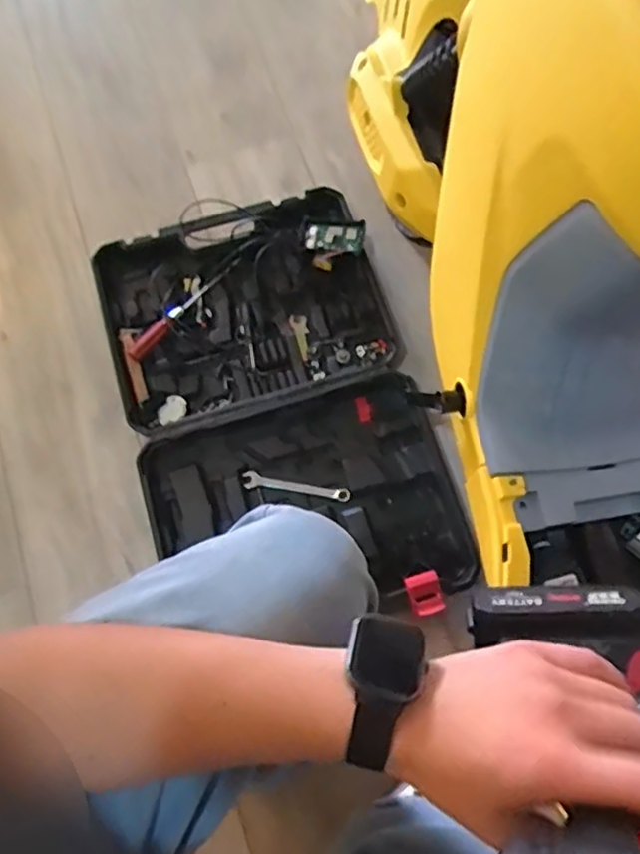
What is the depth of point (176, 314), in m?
0.985
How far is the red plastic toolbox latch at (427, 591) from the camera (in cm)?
85.4
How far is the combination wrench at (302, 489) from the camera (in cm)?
93.8
